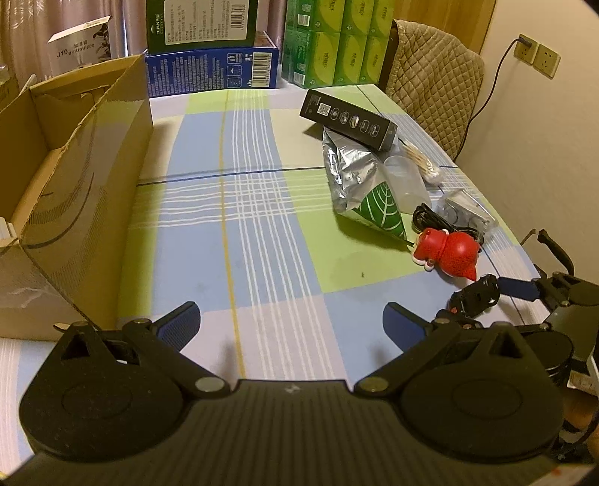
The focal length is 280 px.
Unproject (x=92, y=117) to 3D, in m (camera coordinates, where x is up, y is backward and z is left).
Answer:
(0.092, -0.159, 0.154)

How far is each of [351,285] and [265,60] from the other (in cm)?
44.9

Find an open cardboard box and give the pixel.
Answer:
(75,194)

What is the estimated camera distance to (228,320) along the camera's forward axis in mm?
212

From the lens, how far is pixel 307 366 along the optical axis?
0.637 ft

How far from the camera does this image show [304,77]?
0.512 m

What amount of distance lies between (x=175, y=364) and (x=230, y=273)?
0.580ft

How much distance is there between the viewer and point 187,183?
31.0 cm

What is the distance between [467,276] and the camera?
0.759 ft

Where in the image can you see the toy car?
[474, 297]

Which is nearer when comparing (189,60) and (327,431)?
(327,431)

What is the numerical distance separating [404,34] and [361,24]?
0.184m

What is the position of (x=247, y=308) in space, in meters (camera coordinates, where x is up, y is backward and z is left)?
(-0.059, -0.221, 0.037)

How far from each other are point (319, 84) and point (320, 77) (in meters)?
0.016

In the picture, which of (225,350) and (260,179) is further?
(260,179)

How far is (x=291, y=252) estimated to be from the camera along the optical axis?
0.263m

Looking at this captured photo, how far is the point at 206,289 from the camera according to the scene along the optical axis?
0.746 feet

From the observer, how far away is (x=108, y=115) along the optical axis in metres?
0.191

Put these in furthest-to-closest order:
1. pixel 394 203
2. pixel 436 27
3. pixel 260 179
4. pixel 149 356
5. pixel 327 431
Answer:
pixel 436 27, pixel 260 179, pixel 394 203, pixel 149 356, pixel 327 431
